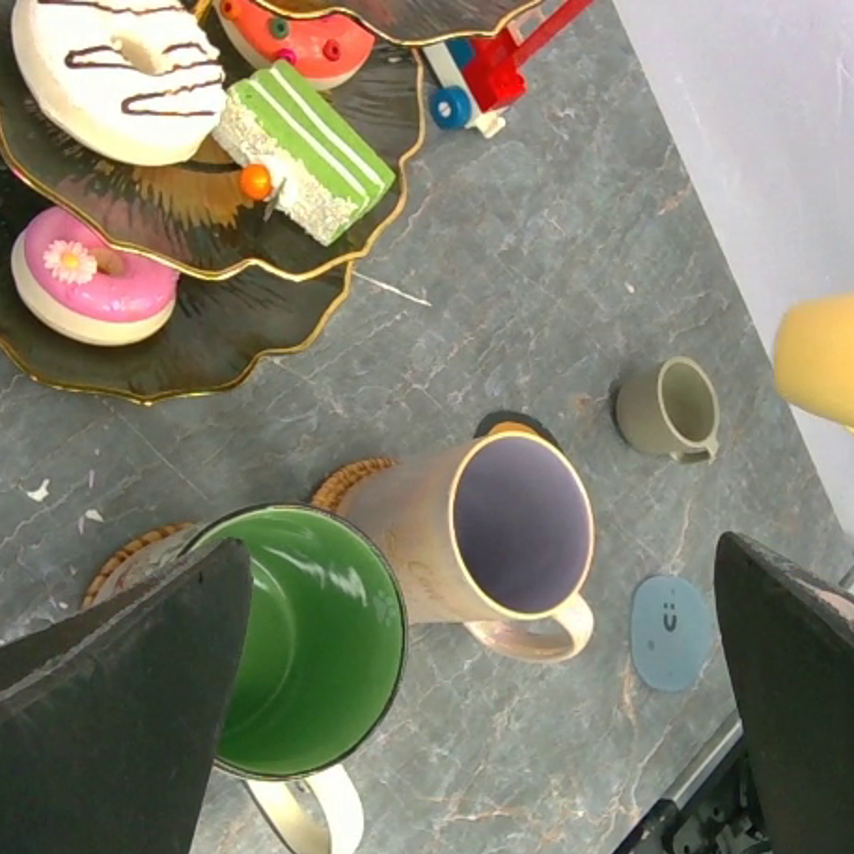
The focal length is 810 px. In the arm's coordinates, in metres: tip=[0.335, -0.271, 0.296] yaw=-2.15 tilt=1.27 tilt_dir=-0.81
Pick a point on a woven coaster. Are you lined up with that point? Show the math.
Woven coaster: at (122, 554)
Spot straight below the gripper: (120, 644)
Offset right in the picture: about -0.005 m
Offset up in the picture: about 0.040 m
Picture right, in the arm's axes = (cos(yaw), sin(yaw)) = (cos(-2.15), sin(-2.15)) = (-0.547, -0.837)
Picture up, in the arm's axes = (-sin(yaw), cos(yaw)) = (0.837, -0.547)
Move = offset right * picture right + offset up * picture up = -0.005 * (-0.547, -0.837) + 0.040 * (0.837, -0.547) = (0.036, -0.018) m
Target = tip + move = (0.335, -0.271) + (0.036, -0.018) = (0.371, -0.289) m
Distance to move = sqrt(0.036^2 + (-0.018)^2) = 0.040 m
Lined up (within 0.02 m)? 0.040 >= 0.02, so no
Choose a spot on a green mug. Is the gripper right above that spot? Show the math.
Green mug: at (319, 675)
Spot straight below the gripper: (120, 644)
Offset right in the picture: about 0.064 m
Offset up in the picture: about -0.016 m
Picture right, in the arm's axes = (cos(yaw), sin(yaw)) = (cos(-2.15), sin(-2.15)) = (-0.547, -0.837)
Picture up, in the arm's axes = (-sin(yaw), cos(yaw)) = (0.837, -0.547)
Move = offset right * picture right + offset up * picture up = 0.064 * (-0.547, -0.837) + (-0.016) * (0.837, -0.547) = (-0.048, -0.045) m
Target = tip + move = (0.335, -0.271) + (-0.048, -0.045) = (0.287, -0.316) m
Distance to move = sqrt((-0.048)^2 + (-0.045)^2) = 0.066 m
Lined up (within 0.02 m)? 0.066 >= 0.02, so no
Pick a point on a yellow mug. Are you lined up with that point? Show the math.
Yellow mug: at (851, 336)
Spot straight below the gripper: (120, 644)
Offset right in the picture: about 0.301 m
Offset up in the picture: about 0.159 m
Picture right, in the arm's axes = (cos(yaw), sin(yaw)) = (cos(-2.15), sin(-2.15)) = (-0.547, -0.837)
Picture up, in the arm's axes = (-sin(yaw), cos(yaw)) = (0.837, -0.547)
Move = offset right * picture right + offset up * picture up = 0.301 * (-0.547, -0.837) + 0.159 * (0.837, -0.547) = (-0.032, -0.339) m
Target = tip + move = (0.335, -0.271) + (-0.032, -0.339) = (0.303, -0.610) m
Distance to move = sqrt((-0.032)^2 + (-0.339)^2) = 0.341 m
Lined up (within 0.02 m)? 0.341 >= 0.02, so no
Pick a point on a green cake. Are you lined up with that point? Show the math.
Green cake: at (286, 131)
Spot straight below the gripper: (120, 644)
Offset right in the picture: about 0.002 m
Offset up in the picture: about 0.181 m
Picture right, in the arm's axes = (cos(yaw), sin(yaw)) = (cos(-2.15), sin(-2.15)) = (-0.547, -0.837)
Picture up, in the arm's axes = (-sin(yaw), cos(yaw)) = (0.837, -0.547)
Move = offset right * picture right + offset up * picture up = 0.002 * (-0.547, -0.837) + 0.181 * (0.837, -0.547) = (0.150, -0.101) m
Target = tip + move = (0.335, -0.271) + (0.150, -0.101) = (0.485, -0.372) m
Distance to move = sqrt(0.150^2 + (-0.101)^2) = 0.181 m
Lined up (within 0.02 m)? 0.181 >= 0.02, so no
